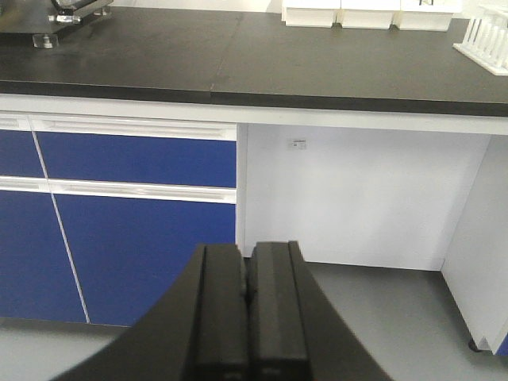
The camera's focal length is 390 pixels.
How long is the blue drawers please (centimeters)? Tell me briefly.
Around 38 cm, longest side.

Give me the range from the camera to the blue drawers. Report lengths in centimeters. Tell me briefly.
78 cm.

